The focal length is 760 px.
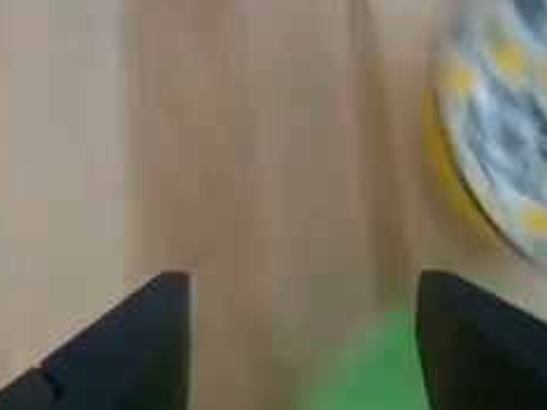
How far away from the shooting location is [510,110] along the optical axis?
11.11 inches

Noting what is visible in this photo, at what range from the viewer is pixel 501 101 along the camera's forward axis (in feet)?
0.92

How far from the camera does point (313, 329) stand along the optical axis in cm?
28.5

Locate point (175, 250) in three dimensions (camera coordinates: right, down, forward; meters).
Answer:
(-0.036, 0.016, 0.274)

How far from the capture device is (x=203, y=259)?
10.90 inches

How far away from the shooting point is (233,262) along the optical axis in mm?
280

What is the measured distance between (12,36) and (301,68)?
111 mm

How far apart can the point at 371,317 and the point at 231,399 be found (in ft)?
0.20

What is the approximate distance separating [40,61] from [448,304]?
8.41 inches

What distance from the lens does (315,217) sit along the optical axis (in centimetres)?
29.3

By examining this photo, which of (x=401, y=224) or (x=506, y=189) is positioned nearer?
(x=506, y=189)

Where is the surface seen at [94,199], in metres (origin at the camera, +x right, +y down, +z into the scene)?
(-0.065, -0.002, 0.268)

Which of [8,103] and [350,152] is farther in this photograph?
[350,152]

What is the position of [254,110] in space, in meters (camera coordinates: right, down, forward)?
(-0.008, -0.037, 0.292)

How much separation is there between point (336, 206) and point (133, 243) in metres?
0.08

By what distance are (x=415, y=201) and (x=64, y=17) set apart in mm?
154

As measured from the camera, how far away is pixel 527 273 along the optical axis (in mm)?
317

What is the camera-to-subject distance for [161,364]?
8.3 cm

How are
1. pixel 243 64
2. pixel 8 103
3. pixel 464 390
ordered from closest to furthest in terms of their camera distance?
1. pixel 464 390
2. pixel 8 103
3. pixel 243 64

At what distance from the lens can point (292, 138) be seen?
295 mm

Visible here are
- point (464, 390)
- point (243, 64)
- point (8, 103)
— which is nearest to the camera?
point (464, 390)

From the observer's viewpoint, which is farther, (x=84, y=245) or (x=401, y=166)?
(x=401, y=166)

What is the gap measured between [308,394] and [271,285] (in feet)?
0.14
